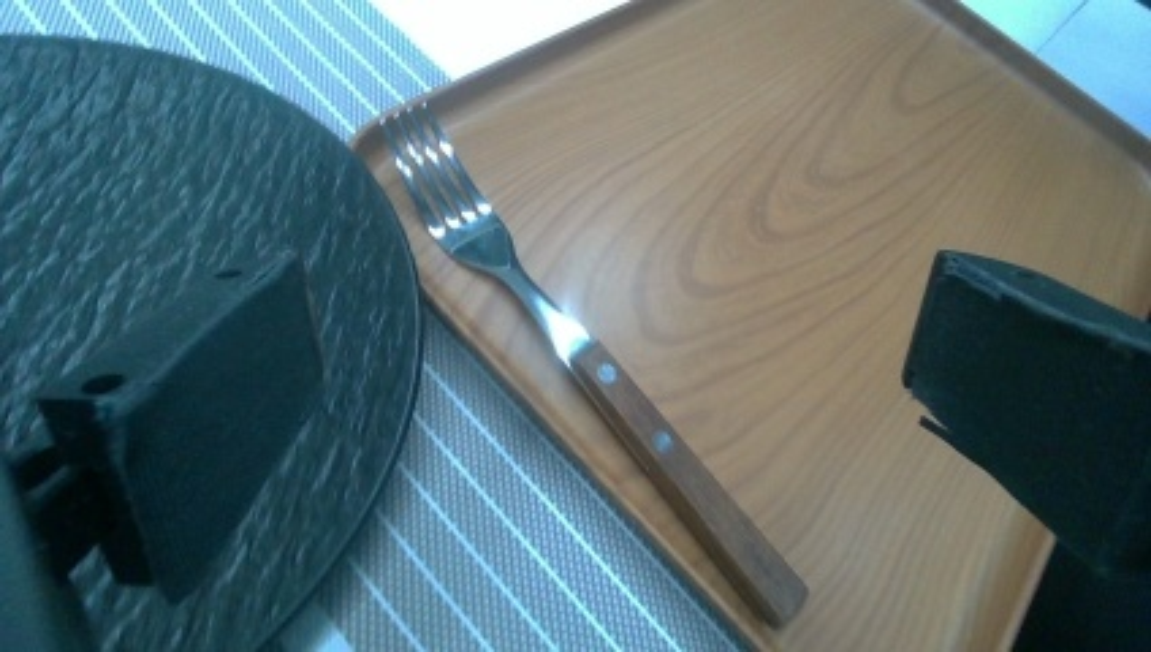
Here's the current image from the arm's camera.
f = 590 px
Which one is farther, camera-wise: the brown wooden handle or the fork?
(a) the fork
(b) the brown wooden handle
(a) the fork
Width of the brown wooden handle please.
14 mm
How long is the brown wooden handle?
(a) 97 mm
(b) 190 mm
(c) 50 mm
(a) 97 mm
